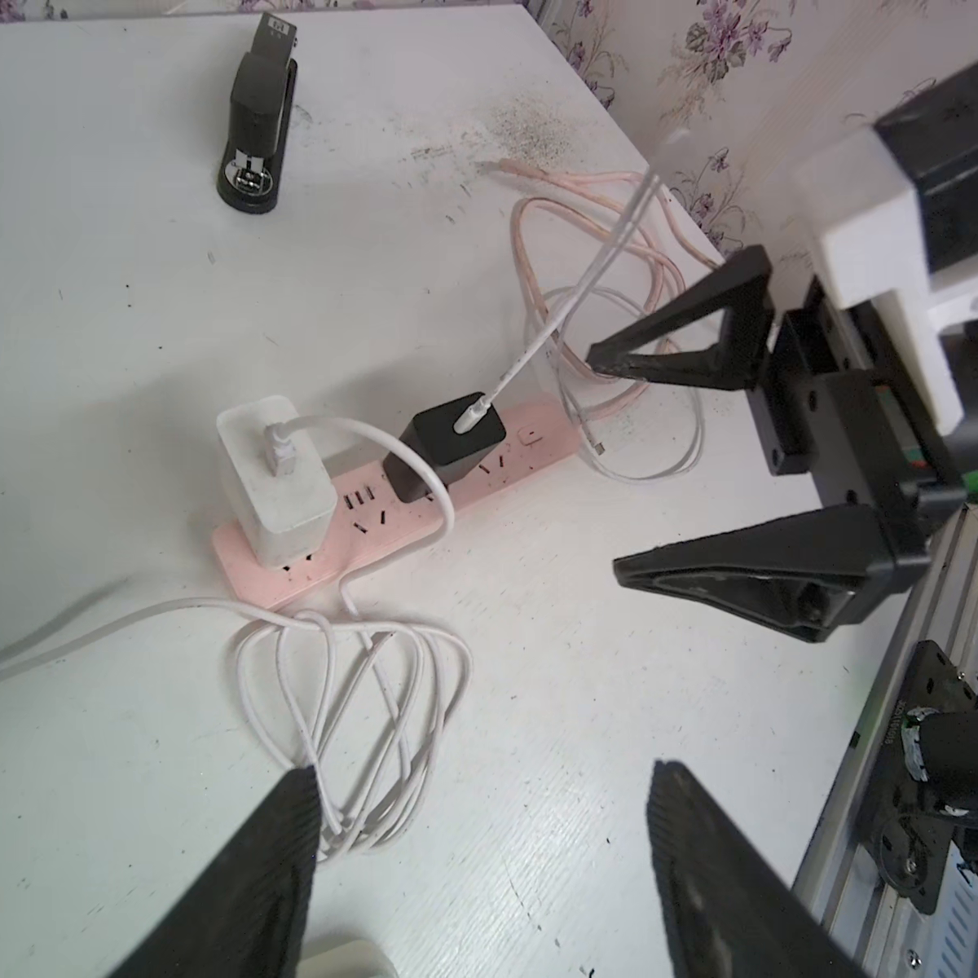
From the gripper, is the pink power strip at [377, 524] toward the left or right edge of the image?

left

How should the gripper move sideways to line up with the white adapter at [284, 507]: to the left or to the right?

left

